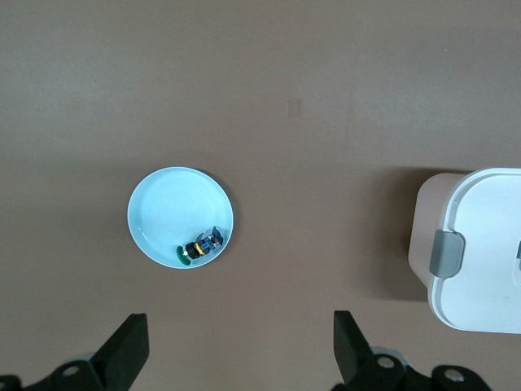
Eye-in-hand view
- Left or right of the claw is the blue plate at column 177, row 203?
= left
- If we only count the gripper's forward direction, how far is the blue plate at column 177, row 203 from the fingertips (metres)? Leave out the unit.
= 0.399
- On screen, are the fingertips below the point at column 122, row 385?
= no
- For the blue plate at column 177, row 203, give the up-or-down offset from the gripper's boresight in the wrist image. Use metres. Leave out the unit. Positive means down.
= -0.020
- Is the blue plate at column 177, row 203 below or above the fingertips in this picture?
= above
